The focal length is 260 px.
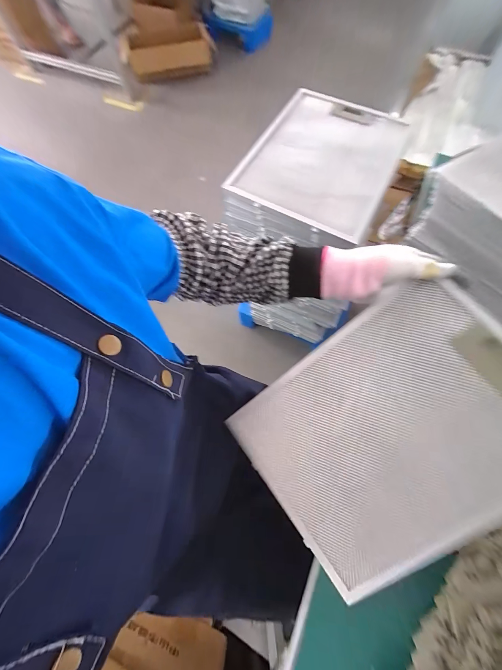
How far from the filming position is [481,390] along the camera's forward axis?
11.33 inches

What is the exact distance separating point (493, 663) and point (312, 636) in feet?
0.97

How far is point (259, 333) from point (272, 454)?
36.48 inches

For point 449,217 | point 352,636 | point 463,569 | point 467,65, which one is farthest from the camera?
point 467,65

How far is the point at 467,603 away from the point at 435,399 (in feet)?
0.70

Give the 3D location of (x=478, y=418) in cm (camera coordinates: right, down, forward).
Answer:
(25.5, 9.4, 29.0)

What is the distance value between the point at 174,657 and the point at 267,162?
3.246ft

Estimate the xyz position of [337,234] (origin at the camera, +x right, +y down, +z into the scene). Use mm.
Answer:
(142, -165, 424)

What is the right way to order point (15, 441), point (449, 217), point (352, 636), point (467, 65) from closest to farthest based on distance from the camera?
point (15, 441) → point (449, 217) → point (352, 636) → point (467, 65)

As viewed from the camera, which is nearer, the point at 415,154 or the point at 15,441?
the point at 15,441

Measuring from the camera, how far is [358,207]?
1.480ft

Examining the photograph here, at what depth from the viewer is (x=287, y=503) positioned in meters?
0.35

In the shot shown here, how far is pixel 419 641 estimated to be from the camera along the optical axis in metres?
0.29

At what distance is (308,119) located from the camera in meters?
0.55

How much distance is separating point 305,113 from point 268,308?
1.678ft

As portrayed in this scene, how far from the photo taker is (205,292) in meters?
0.36

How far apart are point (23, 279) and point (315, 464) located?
0.37 metres

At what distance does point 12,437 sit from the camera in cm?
14.5

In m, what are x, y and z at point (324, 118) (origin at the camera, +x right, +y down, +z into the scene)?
(0.155, -0.458, 0.547)

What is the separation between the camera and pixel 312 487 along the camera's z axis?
35.0 centimetres

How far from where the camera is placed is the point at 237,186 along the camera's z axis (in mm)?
469

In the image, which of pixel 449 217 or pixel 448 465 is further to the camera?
pixel 449 217

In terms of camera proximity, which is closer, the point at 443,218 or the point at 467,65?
the point at 443,218
